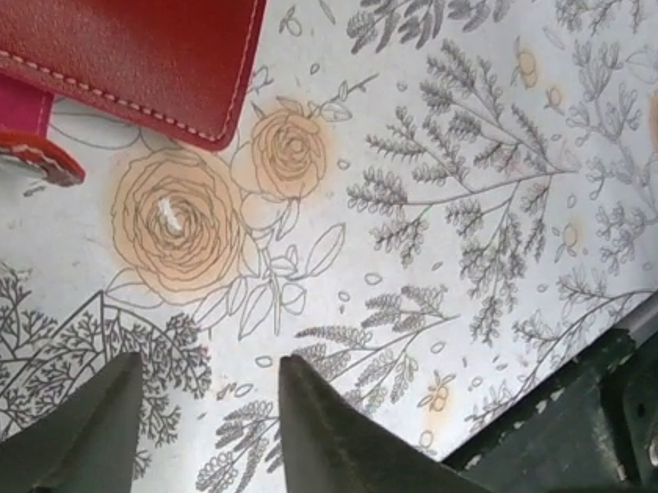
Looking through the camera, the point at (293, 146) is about 19.9 centimeters away.
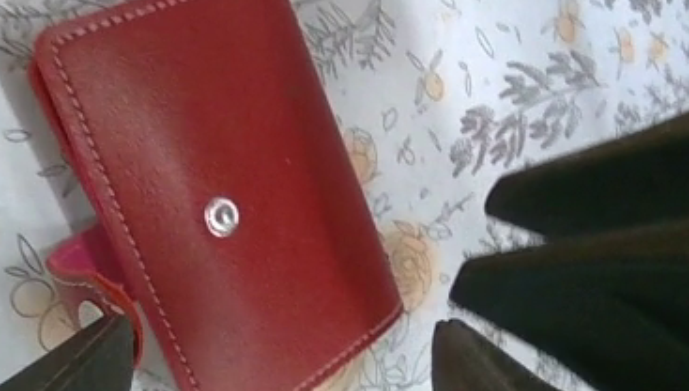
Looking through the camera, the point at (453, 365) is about 13.1 centimeters away.
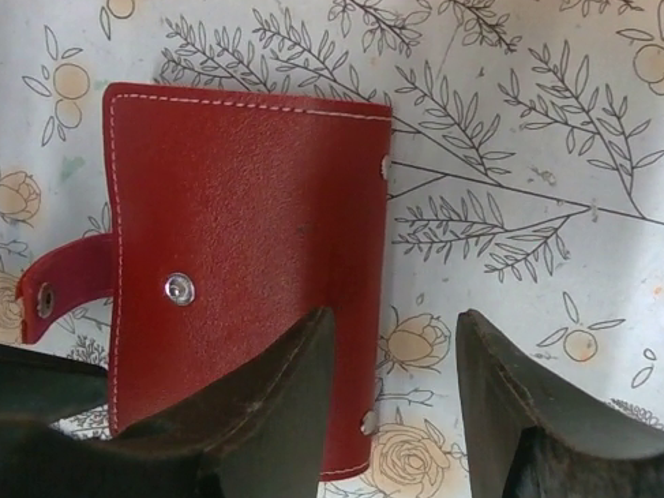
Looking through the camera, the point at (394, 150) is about 16.5 centimeters away.
